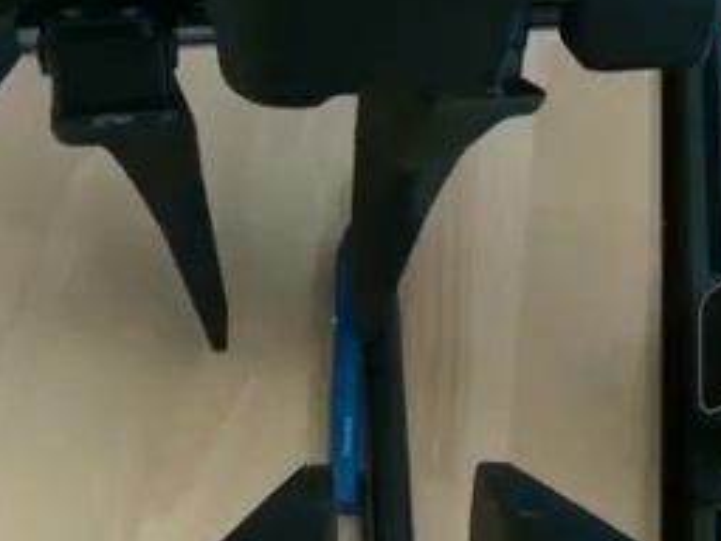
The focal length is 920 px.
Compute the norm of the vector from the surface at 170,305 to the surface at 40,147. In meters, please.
0.064

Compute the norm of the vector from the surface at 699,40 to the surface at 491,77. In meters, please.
0.077

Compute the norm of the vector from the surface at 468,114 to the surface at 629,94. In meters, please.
0.166

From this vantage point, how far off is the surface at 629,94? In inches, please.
14.0

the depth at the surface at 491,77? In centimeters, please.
15.8

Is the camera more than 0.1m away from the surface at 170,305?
Yes.

